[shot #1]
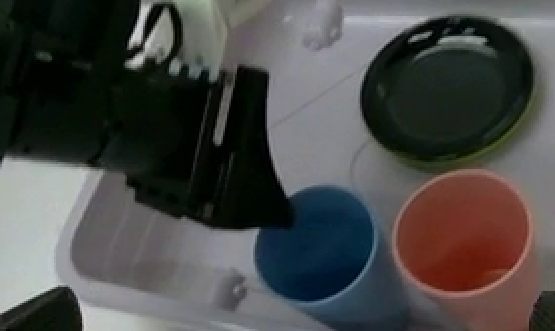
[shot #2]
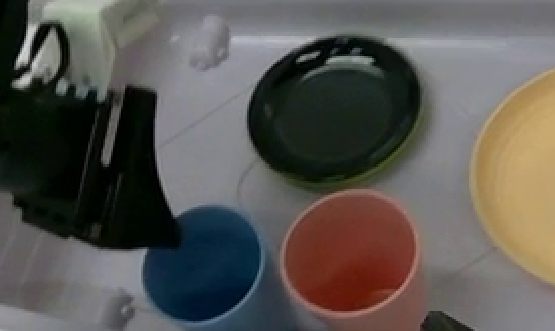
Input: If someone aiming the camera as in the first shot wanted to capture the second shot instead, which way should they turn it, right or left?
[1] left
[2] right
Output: 2
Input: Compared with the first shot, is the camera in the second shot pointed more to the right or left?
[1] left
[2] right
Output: 2
